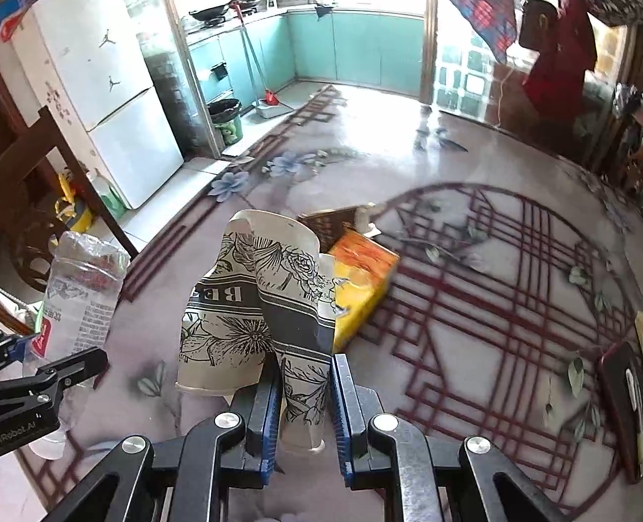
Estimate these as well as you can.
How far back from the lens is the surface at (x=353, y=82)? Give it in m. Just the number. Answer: 2.42
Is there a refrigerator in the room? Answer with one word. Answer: Yes
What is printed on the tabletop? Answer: It has a dark red lattice design with flowers and leaves around it.
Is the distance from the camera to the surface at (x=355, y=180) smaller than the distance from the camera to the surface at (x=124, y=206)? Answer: yes
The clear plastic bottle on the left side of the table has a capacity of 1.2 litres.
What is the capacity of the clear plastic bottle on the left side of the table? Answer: 1.2 litres
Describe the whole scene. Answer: Black gripper jaws reach toward a crumpled paper item with a floral print on a patterned table. A clear plastic bottle and a yellow and orange box are also on the table. Behind it are a wooden chair, a white fridge and a kitchen area with turquoise cabinets.
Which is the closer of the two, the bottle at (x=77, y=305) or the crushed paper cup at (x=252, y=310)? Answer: crushed paper cup
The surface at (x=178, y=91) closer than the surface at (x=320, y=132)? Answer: no
